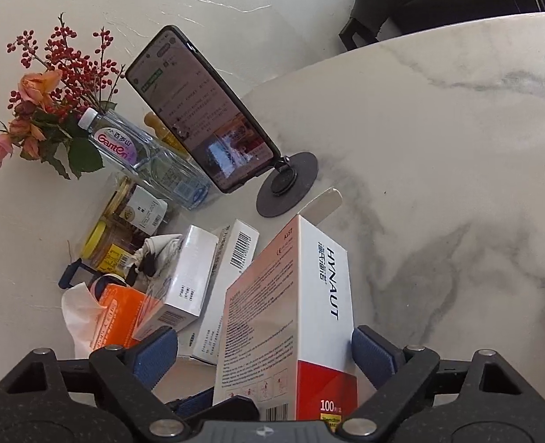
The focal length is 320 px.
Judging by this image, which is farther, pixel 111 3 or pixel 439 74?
pixel 111 3

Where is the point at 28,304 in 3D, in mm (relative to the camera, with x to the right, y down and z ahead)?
(-467, 146, 485)

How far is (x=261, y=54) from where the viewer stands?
720 mm

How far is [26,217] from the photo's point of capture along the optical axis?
1.568 feet

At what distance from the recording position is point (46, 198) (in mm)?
498

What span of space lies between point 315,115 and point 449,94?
18.5 cm

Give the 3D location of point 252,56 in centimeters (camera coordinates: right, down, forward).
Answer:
(-4.4, -39.2, 71.0)

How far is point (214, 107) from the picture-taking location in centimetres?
27.6

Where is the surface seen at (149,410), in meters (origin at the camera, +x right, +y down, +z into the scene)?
(-0.026, 0.040, 0.058)

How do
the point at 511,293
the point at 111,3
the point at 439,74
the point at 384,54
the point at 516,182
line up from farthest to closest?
1. the point at 111,3
2. the point at 384,54
3. the point at 439,74
4. the point at 516,182
5. the point at 511,293

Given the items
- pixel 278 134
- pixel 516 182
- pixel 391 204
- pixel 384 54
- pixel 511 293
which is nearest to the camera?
pixel 511 293

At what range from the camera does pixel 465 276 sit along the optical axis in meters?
0.163

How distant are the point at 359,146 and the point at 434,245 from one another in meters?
0.143

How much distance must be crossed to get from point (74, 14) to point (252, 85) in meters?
0.436

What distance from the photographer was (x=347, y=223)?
0.846 feet

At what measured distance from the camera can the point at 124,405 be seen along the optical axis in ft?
0.192

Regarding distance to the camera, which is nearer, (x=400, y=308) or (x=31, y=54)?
(x=400, y=308)

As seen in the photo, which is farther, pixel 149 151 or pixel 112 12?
pixel 112 12

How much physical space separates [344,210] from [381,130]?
0.092 metres

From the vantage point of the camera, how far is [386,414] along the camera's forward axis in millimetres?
58

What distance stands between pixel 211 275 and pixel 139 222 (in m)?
0.306

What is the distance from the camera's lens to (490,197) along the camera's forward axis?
0.176 meters

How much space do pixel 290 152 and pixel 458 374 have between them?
0.342 m
